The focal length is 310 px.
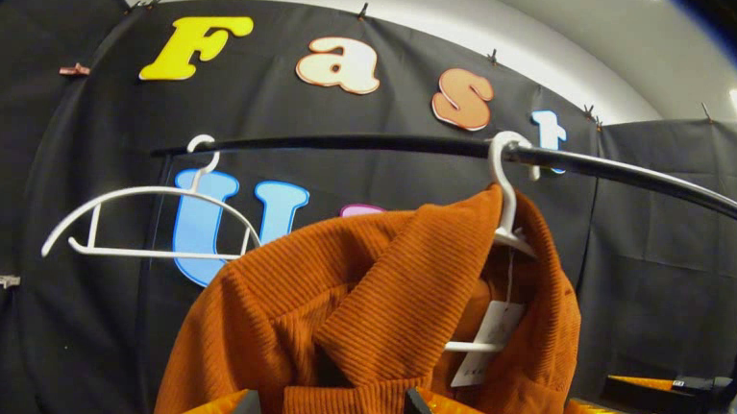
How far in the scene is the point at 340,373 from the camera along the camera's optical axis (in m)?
0.157

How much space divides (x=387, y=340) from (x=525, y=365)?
141 millimetres

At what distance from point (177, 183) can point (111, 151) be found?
0.843 ft

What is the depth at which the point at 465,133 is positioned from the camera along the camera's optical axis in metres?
0.895

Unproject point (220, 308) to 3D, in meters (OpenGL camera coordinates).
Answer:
(-0.081, -0.062, -0.146)

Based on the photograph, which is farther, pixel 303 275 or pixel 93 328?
pixel 93 328

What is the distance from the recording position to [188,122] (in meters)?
0.688

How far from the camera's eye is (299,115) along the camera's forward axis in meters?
0.773

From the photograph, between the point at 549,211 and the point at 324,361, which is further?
the point at 549,211

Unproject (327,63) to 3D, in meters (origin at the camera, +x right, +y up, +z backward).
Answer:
(-0.107, 0.490, -0.822)

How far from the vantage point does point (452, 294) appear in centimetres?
16.9

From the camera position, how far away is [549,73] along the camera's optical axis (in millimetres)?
1208

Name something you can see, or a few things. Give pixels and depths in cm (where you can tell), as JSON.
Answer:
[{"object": "empty white hanger", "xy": [142, 218]}, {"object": "black rail", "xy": [623, 175]}, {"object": "rust-orange ribbed jacket", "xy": [354, 324], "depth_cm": 16.2}]

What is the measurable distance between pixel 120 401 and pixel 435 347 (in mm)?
994

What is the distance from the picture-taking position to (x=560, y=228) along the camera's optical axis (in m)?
0.926

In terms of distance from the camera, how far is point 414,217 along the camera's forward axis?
0.189m

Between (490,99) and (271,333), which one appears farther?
(490,99)

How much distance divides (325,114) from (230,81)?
296 mm
